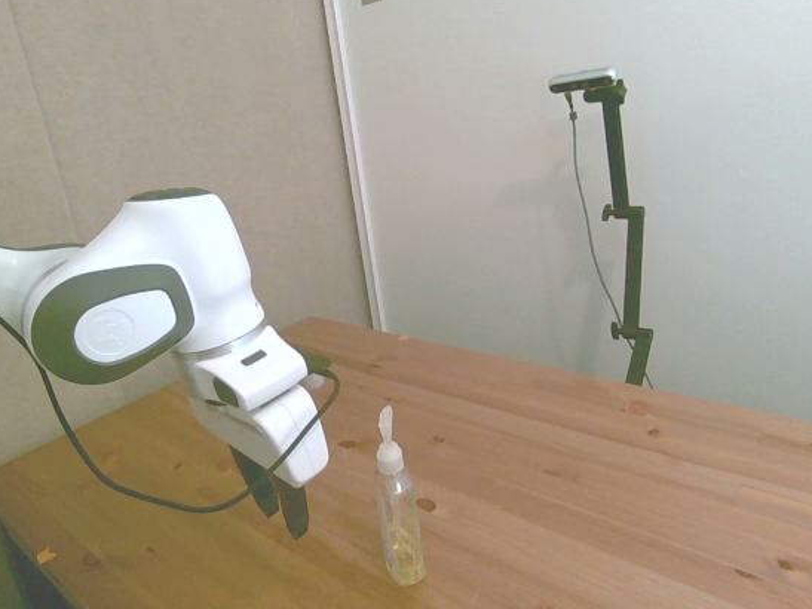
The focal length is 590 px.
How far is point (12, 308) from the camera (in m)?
0.484
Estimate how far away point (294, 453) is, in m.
0.479
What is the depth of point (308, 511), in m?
0.560
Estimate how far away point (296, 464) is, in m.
0.479
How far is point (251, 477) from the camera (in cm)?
60.3
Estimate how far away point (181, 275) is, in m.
0.459
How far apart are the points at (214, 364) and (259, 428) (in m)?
0.070
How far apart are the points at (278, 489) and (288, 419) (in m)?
0.107
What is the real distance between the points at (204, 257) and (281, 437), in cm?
15.7
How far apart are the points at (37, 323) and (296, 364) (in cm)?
19.0
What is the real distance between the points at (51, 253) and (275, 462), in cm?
26.3
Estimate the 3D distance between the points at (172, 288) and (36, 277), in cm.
11.4
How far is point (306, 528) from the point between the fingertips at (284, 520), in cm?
4.3
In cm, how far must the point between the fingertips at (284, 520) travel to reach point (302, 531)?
4.3
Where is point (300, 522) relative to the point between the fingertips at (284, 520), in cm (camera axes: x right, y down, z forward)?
2.3, -1.7, -4.0
